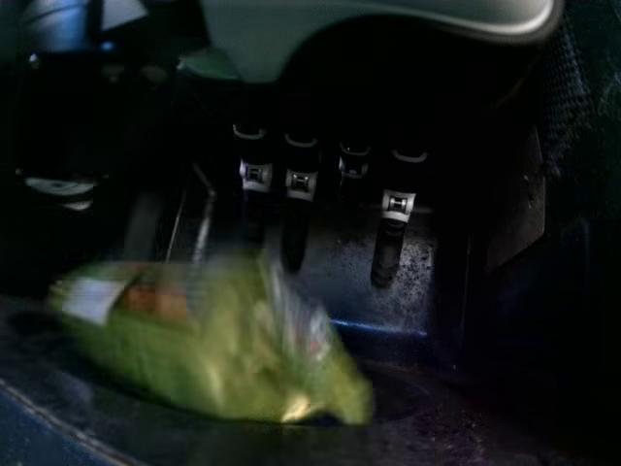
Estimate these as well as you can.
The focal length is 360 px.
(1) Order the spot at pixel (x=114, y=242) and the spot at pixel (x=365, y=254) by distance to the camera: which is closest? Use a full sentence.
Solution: When the spot at pixel (x=114, y=242) and the spot at pixel (x=365, y=254) are compared by distance to the camera, the closer is the spot at pixel (x=114, y=242).
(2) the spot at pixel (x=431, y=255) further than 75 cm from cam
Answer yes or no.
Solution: No
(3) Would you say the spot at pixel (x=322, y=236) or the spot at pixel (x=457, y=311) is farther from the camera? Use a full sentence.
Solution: Between the spot at pixel (x=322, y=236) and the spot at pixel (x=457, y=311), the object deeper in the scene is the spot at pixel (x=322, y=236).
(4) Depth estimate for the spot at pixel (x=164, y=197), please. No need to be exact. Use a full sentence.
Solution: In this image, the depth of the spot at pixel (x=164, y=197) is roughly 33 cm.
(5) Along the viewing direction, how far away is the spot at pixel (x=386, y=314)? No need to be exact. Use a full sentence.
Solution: The distance between the lens and the spot at pixel (x=386, y=314) is 31 cm.
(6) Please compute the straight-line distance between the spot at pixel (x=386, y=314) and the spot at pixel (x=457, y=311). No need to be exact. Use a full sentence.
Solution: The 3D distance between the spot at pixel (x=386, y=314) and the spot at pixel (x=457, y=311) comes to 7 cm.
